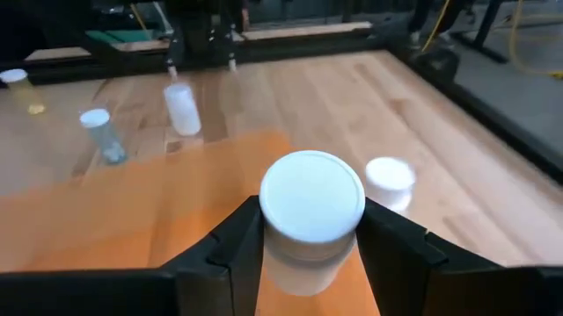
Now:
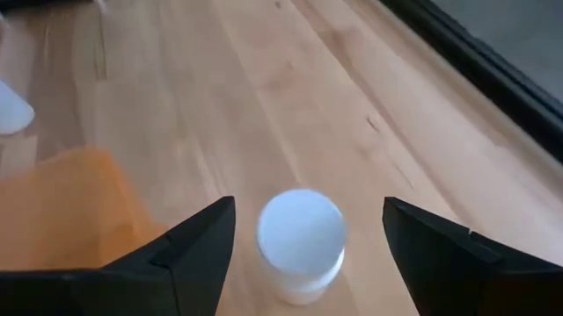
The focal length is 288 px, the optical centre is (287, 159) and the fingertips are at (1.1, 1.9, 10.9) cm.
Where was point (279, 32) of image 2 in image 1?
[355, 97]
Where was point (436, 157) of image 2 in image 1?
[470, 180]
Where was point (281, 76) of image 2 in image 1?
[357, 122]
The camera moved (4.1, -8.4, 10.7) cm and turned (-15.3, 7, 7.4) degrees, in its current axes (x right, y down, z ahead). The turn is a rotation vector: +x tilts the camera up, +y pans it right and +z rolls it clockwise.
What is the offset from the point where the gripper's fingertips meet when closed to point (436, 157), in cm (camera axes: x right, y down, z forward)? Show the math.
Same point in image 1: (470, 180)
Lens distortion: small
With the camera's turn undone = (470, 180) rotated by (15.3, -7, -7.4) degrees = (424, 83)
Shift in y = 83 - 157 = -74 px
Pixels from centre = 83 - 159 = -76 px
Depth = (focal length * move down - pixels from centre * move ahead) / shift = (288 * (-8.4) - (-76) * 10.7) / (-74) = (-2419.2 - (-813.2)) / (-74) = -1606 / (-74) = 21.7 cm
Right of the camera = (x - centre x) * depth / focal length = (436 - 287) * 21.7 / 288 = 11.2 cm
Down from the camera = (y - centre y) * depth / focal length = (157 - 159) * 21.7 / 288 = -0.2 cm
From the fingertips = (right, down, depth) - fingertips = (11.2, -0.2, 21.7) - (1.1, 1.9, 10.9) = (10.1, -2.1, 10.8) cm
Between the fingers? no
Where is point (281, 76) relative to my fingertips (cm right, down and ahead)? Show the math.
Same point in image 1: (357, 122)
Lens distortion: small
With the camera's turn undone = (357, 122) rotated by (15.3, -7, -7.4) degrees = (314, 34)
Shift in y = 34 - 76 = -42 px
Pixels from centre = 34 - 159 = -125 px
Depth = (focal length * move down - pixels from centre * move ahead) / shift = (288 * (-8.4) - (-125) * 10.7) / (-42) = (-2419.2 - (-1337.5)) / (-42) = -1081.7 / (-42) = 25.8 cm
Right of the camera = (x - centre x) * depth / focal length = (281 - 287) * 25.8 / 288 = -0.5 cm
Down from the camera = (y - centre y) * depth / focal length = (76 - 159) * 25.8 / 288 = -7.4 cm
From the fingertips = (right, down, depth) - fingertips = (-0.5, -7.4, 25.8) - (1.1, 1.9, 10.9) = (-1.6, -9.3, 14.9) cm
Between the fingers? no
